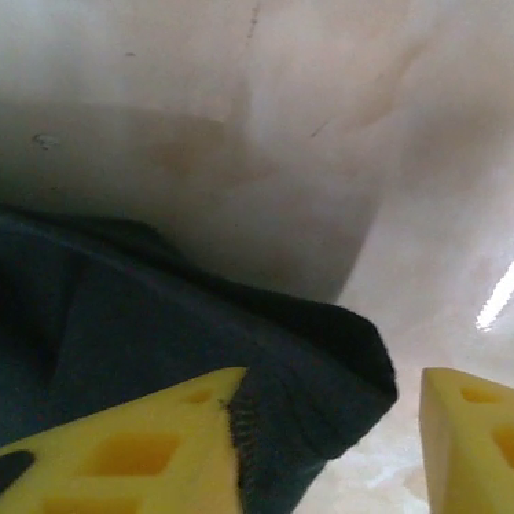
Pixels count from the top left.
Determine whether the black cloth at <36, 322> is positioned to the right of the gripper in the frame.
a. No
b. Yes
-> a
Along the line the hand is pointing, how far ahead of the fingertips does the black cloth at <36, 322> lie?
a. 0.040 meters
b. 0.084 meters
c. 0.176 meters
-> a
